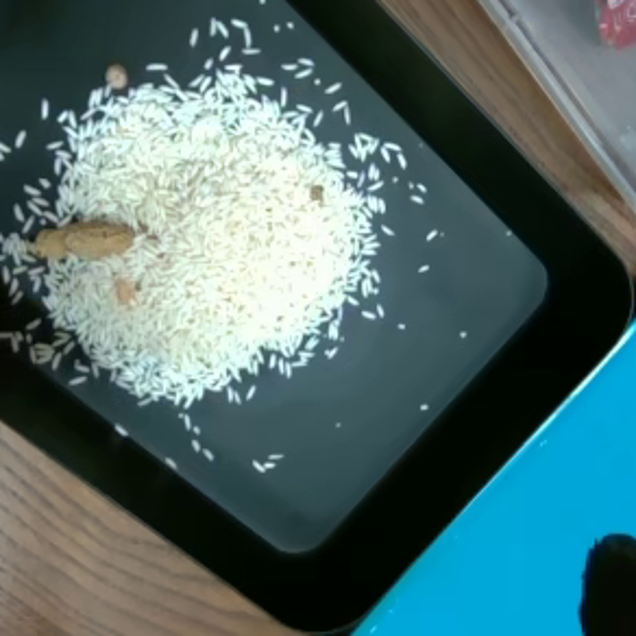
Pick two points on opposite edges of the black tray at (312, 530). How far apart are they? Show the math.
Real span ≈ 18.8 cm
Edge pixels: (16, 425), (370, 0)
Span in the image = √((370 - 16)² + (425 - 0)²) = 553 px
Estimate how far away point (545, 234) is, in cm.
27.4
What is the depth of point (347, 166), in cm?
27.3
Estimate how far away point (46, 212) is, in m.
0.260
